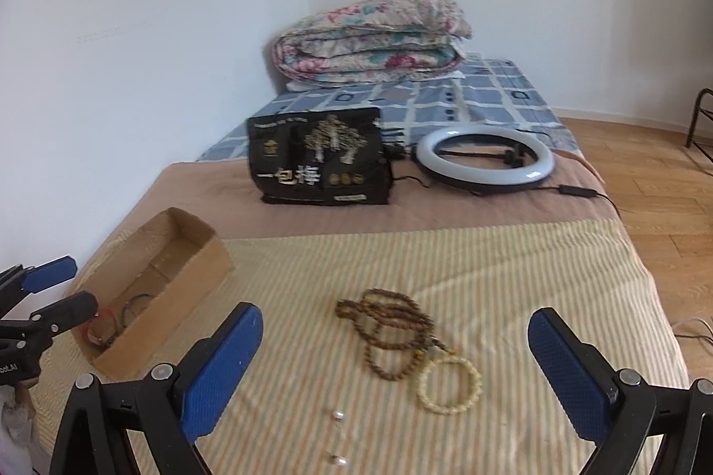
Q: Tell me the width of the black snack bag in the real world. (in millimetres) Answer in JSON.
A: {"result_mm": 147}
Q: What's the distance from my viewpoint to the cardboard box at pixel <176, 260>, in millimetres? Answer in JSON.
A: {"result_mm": 419}
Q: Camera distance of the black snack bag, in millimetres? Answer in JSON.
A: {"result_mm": 483}
